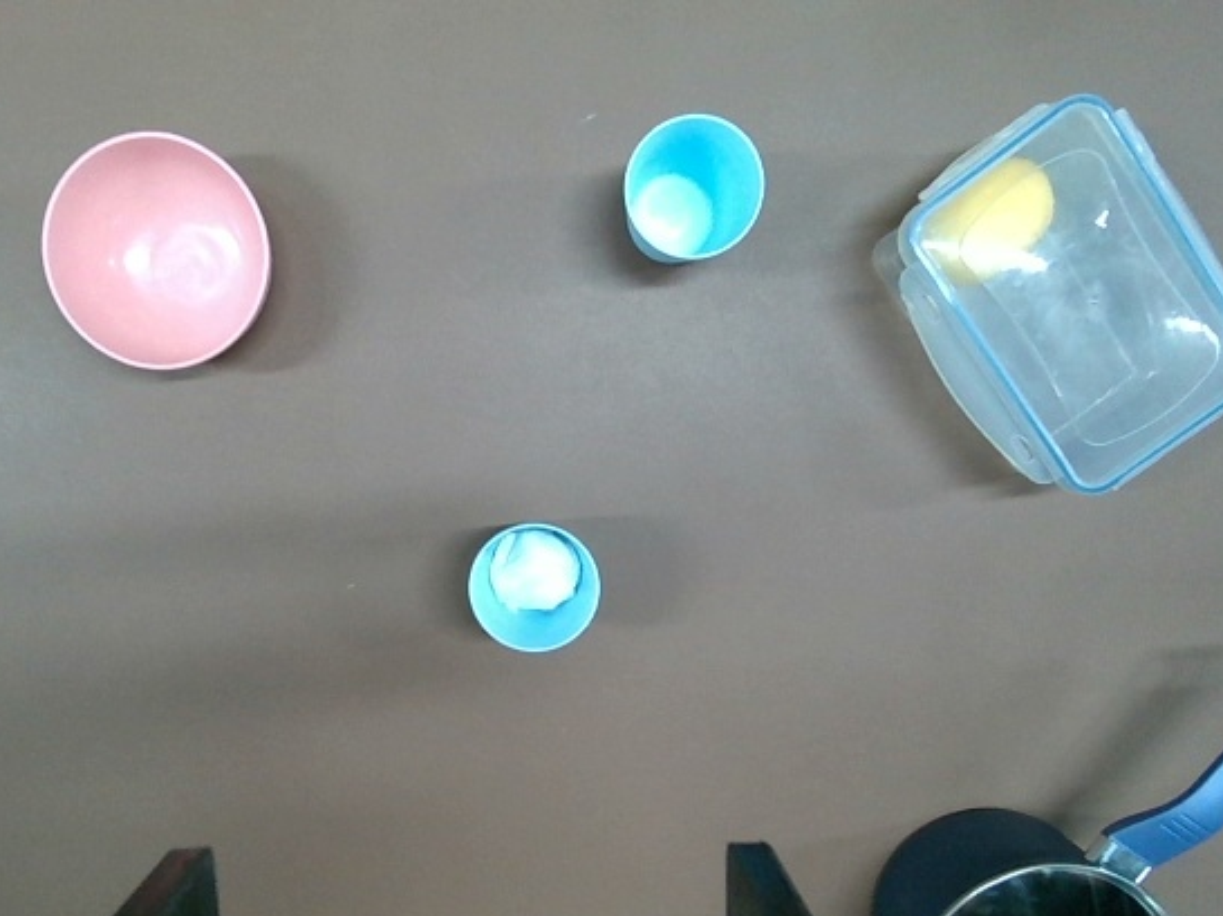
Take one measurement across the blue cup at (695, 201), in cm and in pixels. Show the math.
True span ≈ 8.7 cm
Edge pixels: (695, 115), (695, 258)
Span in pixels = 258 − 115 = 143 px
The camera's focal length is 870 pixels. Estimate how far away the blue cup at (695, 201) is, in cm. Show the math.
Depth = focal length × true span ÷ span in pixels = 870 × 8.7 ÷ 143 = 52.9 cm
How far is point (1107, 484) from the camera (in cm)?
49.8
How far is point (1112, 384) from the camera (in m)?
0.51
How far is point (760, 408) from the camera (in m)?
0.57
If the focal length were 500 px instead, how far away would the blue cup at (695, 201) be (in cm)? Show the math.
Depth = focal length × true span ÷ span in pixels = 500 × 8.7 ÷ 143 = 30.4 cm
